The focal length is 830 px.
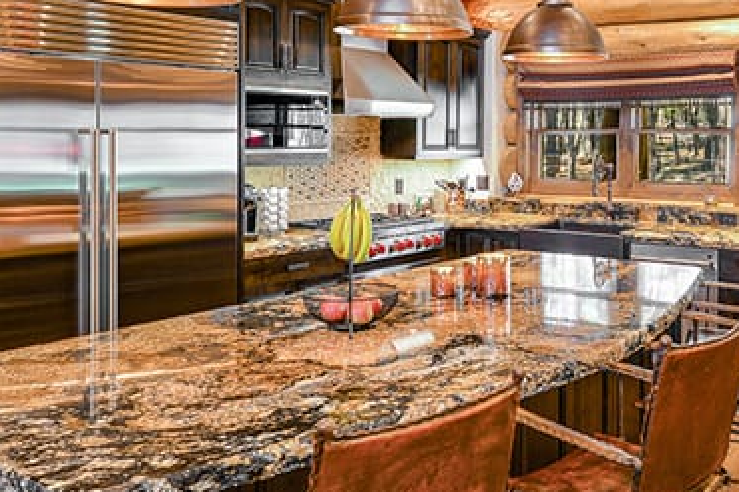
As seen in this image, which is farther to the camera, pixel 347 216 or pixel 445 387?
pixel 347 216

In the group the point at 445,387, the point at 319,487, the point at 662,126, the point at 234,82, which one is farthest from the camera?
the point at 662,126

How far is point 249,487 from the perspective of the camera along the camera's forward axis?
1.97 m

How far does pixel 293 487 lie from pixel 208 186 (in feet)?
8.69

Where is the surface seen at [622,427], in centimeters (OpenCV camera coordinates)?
(94, 67, 305)

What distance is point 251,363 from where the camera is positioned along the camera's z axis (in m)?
2.22

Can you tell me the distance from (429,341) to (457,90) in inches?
166

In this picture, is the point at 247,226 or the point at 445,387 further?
the point at 247,226

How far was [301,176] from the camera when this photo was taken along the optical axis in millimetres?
5768

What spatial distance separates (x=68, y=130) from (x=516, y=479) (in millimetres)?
2640

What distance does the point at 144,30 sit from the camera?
13.8 feet

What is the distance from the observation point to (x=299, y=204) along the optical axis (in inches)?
226

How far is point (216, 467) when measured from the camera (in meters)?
1.56

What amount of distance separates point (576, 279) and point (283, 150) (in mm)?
2375

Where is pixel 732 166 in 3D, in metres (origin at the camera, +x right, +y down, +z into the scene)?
(2.49, -0.54, 5.35)

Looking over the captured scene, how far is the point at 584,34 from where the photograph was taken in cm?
314

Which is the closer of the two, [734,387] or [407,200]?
[734,387]

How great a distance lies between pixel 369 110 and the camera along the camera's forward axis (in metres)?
5.51

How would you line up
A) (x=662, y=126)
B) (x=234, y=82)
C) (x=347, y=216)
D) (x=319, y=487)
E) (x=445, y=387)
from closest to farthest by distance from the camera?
(x=319, y=487), (x=445, y=387), (x=347, y=216), (x=234, y=82), (x=662, y=126)

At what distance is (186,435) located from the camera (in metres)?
1.71

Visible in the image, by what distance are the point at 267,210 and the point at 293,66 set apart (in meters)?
0.91

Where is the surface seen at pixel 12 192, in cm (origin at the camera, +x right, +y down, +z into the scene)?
(-143, -25, 382)

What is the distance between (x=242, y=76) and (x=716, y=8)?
3.11m
